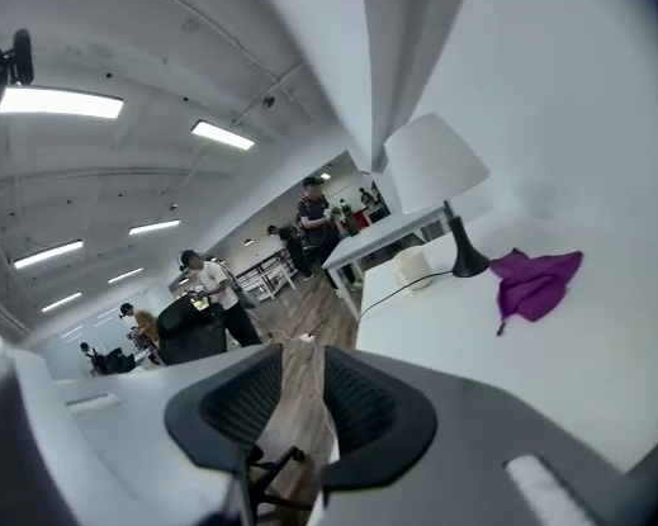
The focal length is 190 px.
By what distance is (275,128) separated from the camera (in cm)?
313.2

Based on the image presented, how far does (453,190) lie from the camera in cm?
31.2

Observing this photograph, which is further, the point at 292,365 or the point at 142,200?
the point at 142,200

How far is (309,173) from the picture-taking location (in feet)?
12.097

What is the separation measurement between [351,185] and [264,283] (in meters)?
3.296

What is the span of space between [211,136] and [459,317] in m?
2.917

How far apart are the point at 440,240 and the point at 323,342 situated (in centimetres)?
153.0

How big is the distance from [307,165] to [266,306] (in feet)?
10.626

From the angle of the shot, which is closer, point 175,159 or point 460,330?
point 460,330

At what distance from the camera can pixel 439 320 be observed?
34.8cm

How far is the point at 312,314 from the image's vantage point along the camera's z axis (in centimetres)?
261.5

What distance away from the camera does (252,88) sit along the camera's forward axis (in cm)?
192.1

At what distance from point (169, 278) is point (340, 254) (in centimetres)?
519.0

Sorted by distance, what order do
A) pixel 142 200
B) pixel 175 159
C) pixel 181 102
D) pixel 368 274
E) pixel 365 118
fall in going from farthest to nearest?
pixel 142 200 → pixel 175 159 → pixel 181 102 → pixel 365 118 → pixel 368 274

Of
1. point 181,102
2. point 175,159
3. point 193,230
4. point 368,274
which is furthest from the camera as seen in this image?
point 193,230

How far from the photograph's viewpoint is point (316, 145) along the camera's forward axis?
137.88 inches

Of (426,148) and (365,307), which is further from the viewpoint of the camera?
(365,307)

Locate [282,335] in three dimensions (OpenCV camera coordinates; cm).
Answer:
(-61.2, 97.9, 244.1)

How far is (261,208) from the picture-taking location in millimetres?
4044

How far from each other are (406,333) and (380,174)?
3450 mm

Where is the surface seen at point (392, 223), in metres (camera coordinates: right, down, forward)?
(0.535, -0.324, 1.566)

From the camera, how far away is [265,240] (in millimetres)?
4527

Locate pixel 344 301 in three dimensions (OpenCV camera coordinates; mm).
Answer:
(204, 501, 2513)
